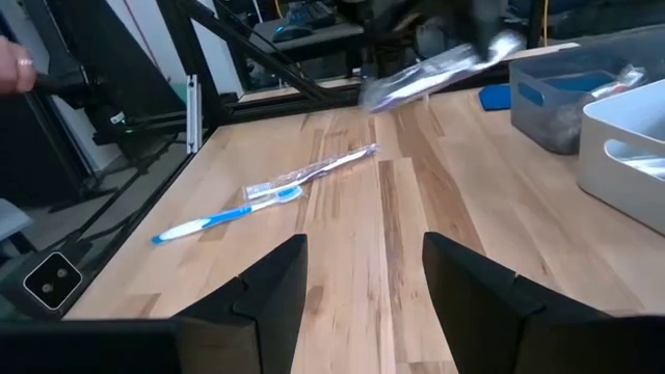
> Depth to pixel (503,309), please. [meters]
Roughly 0.063m
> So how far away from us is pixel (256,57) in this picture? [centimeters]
Roughly 60.4cm
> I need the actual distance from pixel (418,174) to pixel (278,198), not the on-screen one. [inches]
Roughly 6.9in
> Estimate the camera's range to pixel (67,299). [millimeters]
Roughly 323mm
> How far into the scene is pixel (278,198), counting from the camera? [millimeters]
Roughly 424mm
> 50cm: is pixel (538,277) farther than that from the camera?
No
